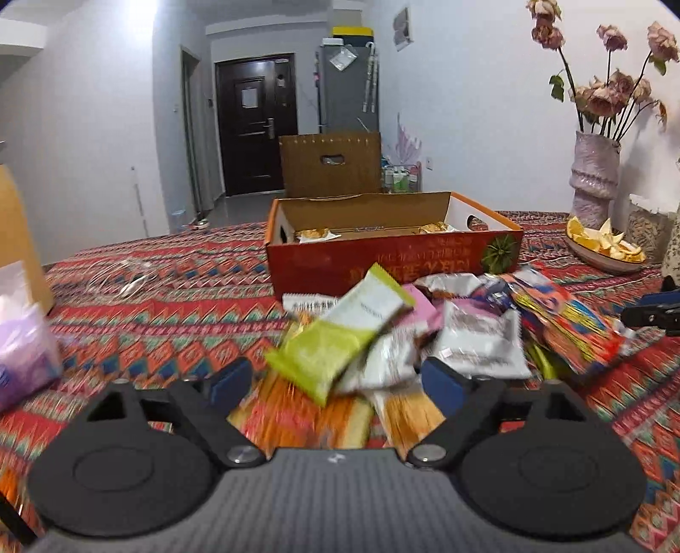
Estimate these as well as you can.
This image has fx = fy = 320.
From where the picture was taken, the spot at column 409, row 378 is about 22 cm away.
In the comparison between the spot at column 202, row 64 and the spot at column 133, row 136, the closer to the camera is the spot at column 133, row 136.
Depth-wise, of the spot at column 335, row 354 and the spot at column 458, row 130, the nearer is the spot at column 335, row 354.
Of the two, the spot at column 206, row 204 and the spot at column 111, row 73, the farther is the spot at column 206, row 204.
The distance of the spot at column 409, row 378 from the spot at column 202, row 64 is about 454 cm.
